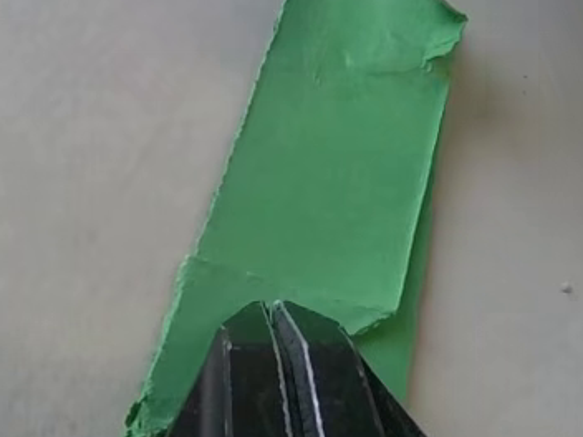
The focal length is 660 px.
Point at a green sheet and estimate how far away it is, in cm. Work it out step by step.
Pixel: (317, 224)
Edge pixels: (211, 212), (420, 286)
Apparent size = √((420 − 211)² + (286 − 212)²) = 222 px
Physical size ≈ 3.9 cm
Depth = focal length × physical size / apparent size = 660 × 3.9 / 222 = 11.6 cm
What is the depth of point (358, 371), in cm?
7.5
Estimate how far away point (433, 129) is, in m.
0.13
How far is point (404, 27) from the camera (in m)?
0.14
